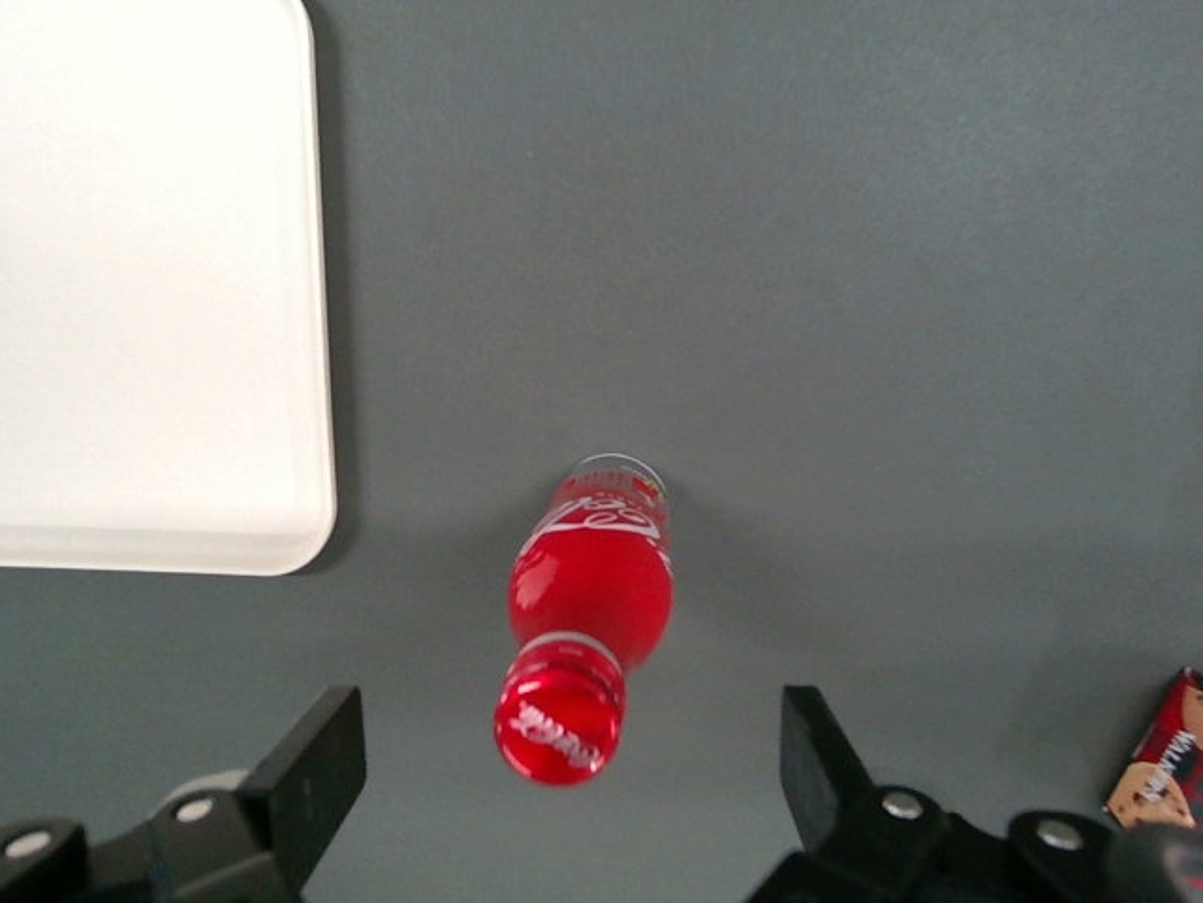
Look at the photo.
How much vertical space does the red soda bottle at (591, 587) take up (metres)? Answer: 0.183 meters.
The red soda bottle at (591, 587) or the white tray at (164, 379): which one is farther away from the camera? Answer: The white tray.
